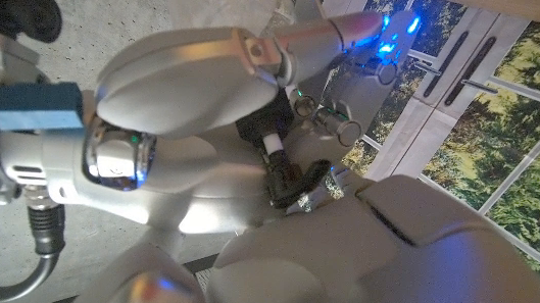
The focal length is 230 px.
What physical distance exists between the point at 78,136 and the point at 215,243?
1.627 m

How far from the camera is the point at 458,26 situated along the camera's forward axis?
44.3 centimetres

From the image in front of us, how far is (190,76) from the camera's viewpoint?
0.084 metres

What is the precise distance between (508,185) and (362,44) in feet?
1.487

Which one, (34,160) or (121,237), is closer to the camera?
(34,160)

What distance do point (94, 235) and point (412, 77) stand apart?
1305mm

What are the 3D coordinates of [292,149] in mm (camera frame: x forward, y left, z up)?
(126, -13, 1)

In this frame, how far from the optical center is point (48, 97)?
9.1 cm

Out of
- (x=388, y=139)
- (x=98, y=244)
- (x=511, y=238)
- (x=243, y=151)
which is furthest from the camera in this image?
(x=98, y=244)

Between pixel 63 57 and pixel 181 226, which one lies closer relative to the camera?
pixel 181 226

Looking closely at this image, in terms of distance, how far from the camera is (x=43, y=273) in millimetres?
140

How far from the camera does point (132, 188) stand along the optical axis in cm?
10.2

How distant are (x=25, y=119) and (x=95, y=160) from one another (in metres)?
0.025

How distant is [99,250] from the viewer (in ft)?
3.591

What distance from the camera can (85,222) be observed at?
98.3 cm

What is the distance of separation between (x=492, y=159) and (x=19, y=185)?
0.580 metres

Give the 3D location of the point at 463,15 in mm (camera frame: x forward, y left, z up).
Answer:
(438, -383, 245)

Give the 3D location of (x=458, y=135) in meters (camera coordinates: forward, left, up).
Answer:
(0.426, -0.368, 0.029)

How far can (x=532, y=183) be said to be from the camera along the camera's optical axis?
1.138ft

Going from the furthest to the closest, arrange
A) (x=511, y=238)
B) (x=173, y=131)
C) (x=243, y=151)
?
(x=511, y=238) > (x=243, y=151) > (x=173, y=131)

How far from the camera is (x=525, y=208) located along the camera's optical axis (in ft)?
1.147

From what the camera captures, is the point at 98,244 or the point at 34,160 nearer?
the point at 34,160

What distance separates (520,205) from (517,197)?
1.3 cm
